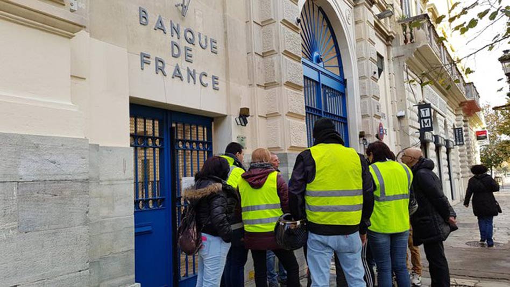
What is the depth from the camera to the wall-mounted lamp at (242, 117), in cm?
593.8
